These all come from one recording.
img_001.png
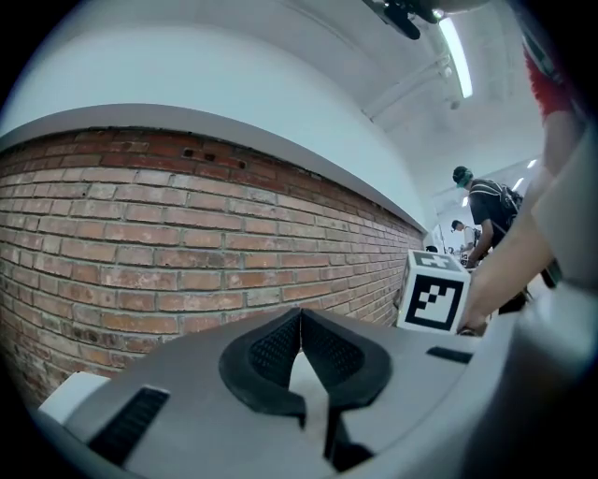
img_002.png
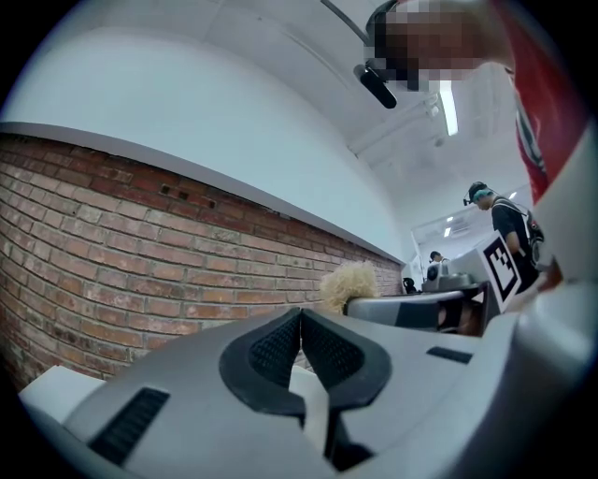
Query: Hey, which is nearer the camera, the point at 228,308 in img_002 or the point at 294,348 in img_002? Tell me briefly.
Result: Closer: the point at 294,348 in img_002
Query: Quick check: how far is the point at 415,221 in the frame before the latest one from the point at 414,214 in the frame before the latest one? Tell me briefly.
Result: 8.3 centimetres or so.
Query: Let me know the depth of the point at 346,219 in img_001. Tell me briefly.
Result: It's about 78.3 centimetres away.
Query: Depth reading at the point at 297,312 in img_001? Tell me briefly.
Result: 10.3 centimetres or so.
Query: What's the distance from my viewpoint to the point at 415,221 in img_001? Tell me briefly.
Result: Approximately 146.7 centimetres.
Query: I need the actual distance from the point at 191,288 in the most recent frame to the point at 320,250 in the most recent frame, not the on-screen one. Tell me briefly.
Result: Roughly 72.9 centimetres in a straight line.
